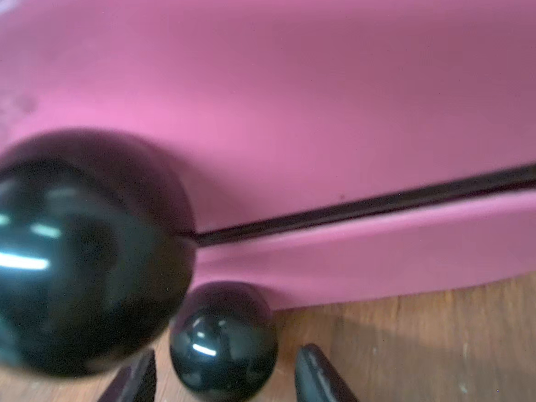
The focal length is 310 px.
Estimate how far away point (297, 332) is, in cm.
10.9
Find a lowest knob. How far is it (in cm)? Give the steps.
Pixel: (223, 343)
Opposite edges: (169, 344), (277, 344)
Size in the image = 277 - 169 = 108 px
Actual size ~ 2.9 cm
Distance from the camera = focal length * actual size / size in the image = 310 * 2.9 / 108 = 8.3 cm
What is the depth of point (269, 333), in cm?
8.1
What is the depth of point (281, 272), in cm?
8.3
